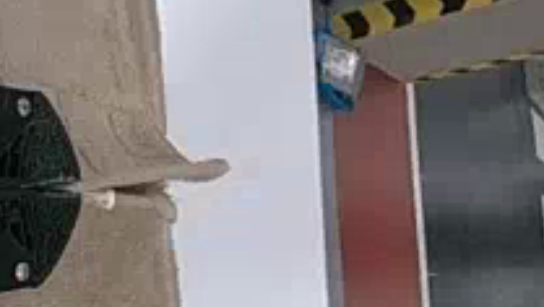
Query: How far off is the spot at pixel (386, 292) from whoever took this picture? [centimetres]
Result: 259.3 centimetres
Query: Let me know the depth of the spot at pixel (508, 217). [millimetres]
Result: 4677 millimetres
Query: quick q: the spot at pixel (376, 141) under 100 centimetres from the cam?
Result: no
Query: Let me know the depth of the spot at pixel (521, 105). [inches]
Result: 230.6 inches
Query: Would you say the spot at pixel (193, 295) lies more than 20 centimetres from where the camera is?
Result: yes
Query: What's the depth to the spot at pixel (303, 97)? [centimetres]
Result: 49.0 centimetres
